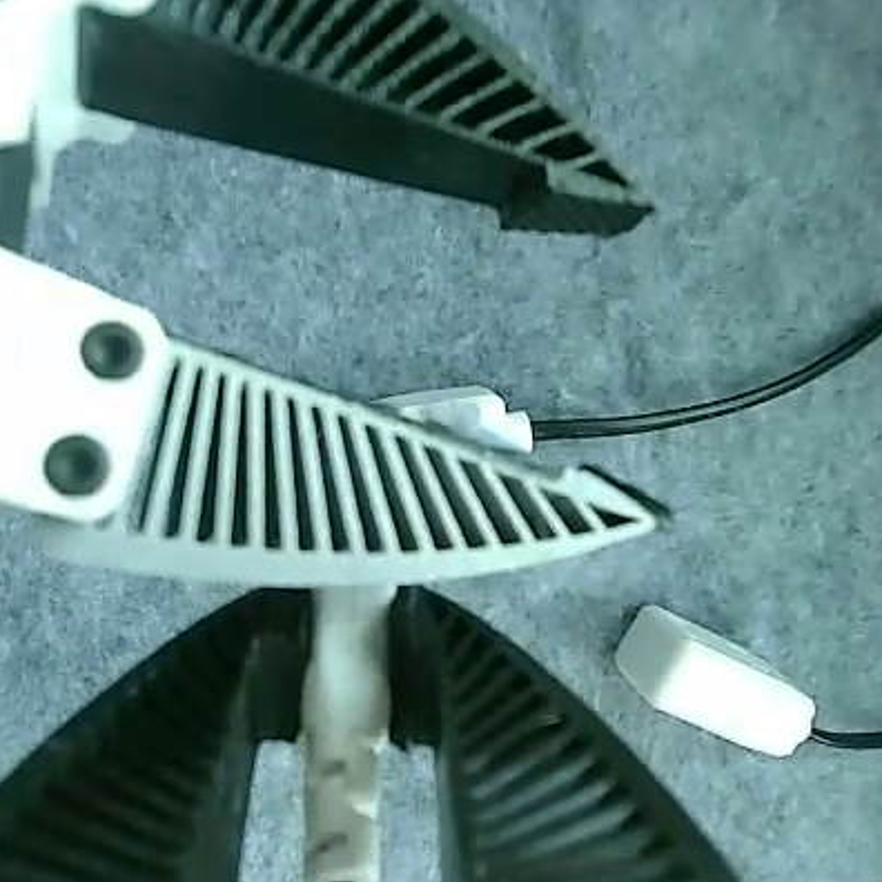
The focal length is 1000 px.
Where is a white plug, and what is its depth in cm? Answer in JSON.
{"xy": [693, 675], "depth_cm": 26.3}
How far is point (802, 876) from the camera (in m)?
0.32
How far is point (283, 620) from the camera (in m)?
0.12
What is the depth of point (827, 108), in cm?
28.4
